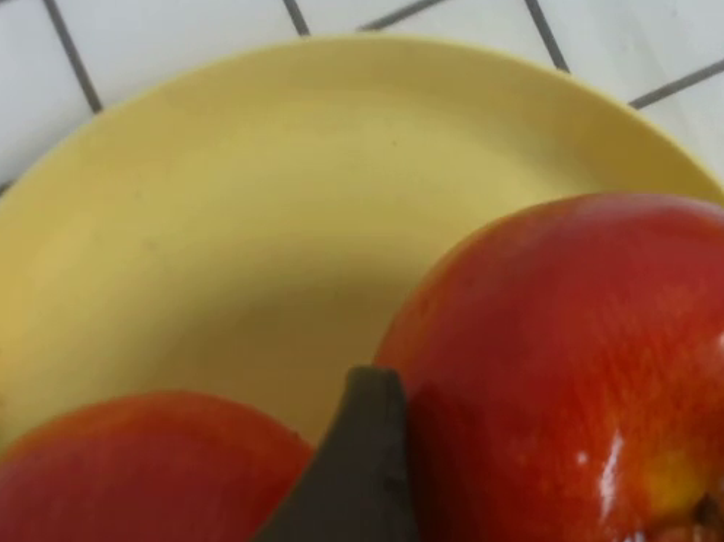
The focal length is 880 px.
Prompt: Estimate depth: point (482, 506).
a. 90 mm b. 54 mm
Response: a. 90 mm

Prompt: Which has the larger depth value, point (482, 499) or point (70, 172)?
a. point (70, 172) b. point (482, 499)
Response: a. point (70, 172)

Prompt: Give the depth of point (21, 184) relative to the camera.
a. 120 mm b. 179 mm
Response: b. 179 mm

